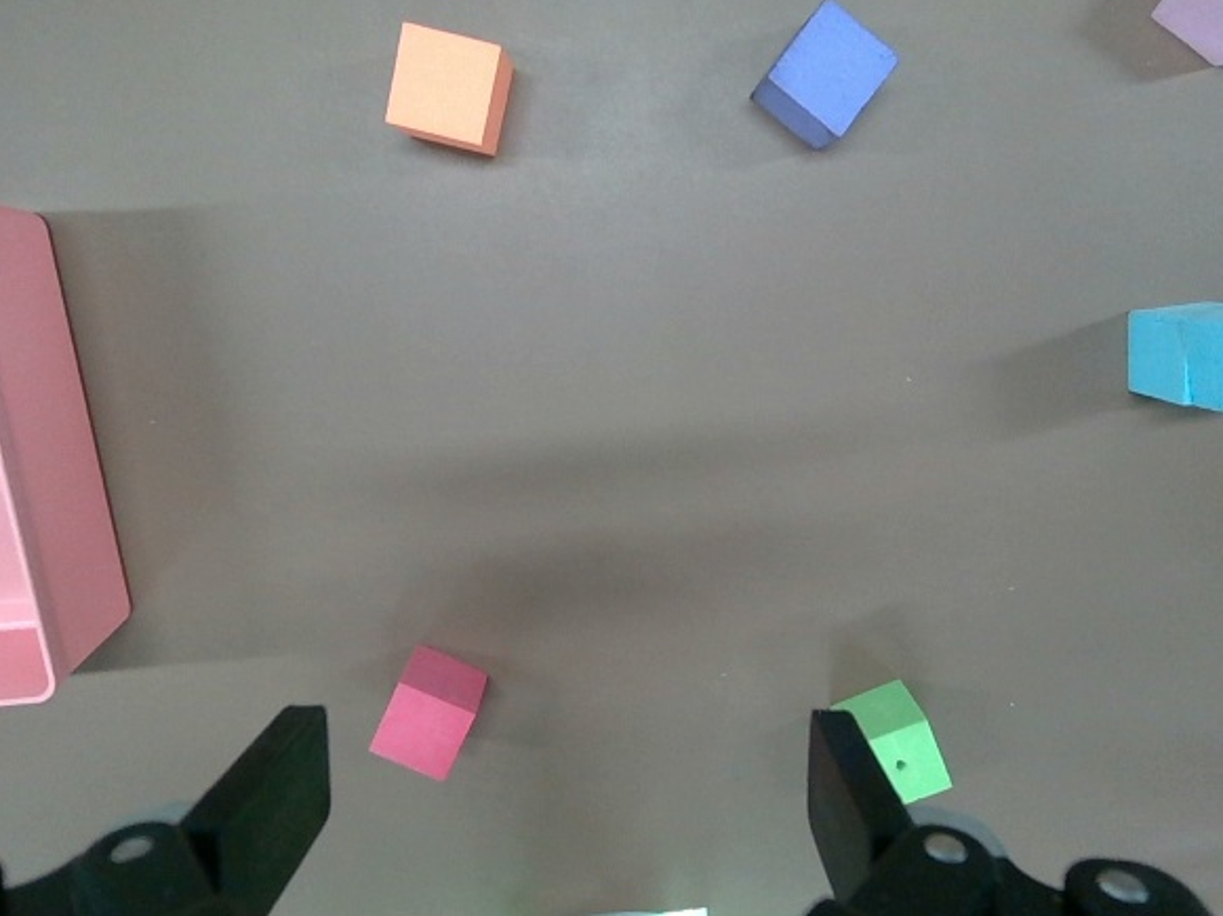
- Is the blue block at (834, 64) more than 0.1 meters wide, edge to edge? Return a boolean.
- false
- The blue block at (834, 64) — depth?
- 19.3 inches
